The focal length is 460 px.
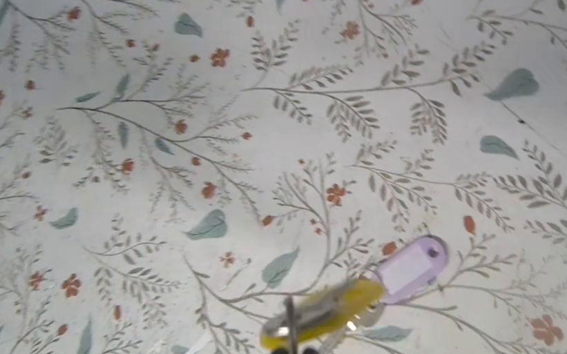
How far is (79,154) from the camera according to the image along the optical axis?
40.0 centimetres

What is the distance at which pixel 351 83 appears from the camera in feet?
1.068

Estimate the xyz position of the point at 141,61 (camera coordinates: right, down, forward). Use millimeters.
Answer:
(-123, -96, 397)

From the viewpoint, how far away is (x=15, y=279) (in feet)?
1.300

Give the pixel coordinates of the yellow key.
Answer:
(327, 309)

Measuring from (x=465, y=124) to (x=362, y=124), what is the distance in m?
0.067

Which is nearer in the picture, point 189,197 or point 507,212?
point 507,212

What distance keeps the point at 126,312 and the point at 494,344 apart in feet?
0.811

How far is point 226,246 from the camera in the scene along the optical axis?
0.337 m

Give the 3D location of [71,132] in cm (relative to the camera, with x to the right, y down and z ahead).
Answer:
(-18.3, -3.9, 40.7)

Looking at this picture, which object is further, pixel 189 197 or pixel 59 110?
pixel 59 110

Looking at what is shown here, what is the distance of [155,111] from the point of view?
38.1 cm

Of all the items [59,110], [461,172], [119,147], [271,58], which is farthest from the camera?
[59,110]

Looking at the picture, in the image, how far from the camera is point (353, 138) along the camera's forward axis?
1.045 ft

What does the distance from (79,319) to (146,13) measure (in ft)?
0.784

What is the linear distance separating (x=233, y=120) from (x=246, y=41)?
0.062 m

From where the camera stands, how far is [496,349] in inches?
10.55

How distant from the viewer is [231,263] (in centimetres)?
33.3
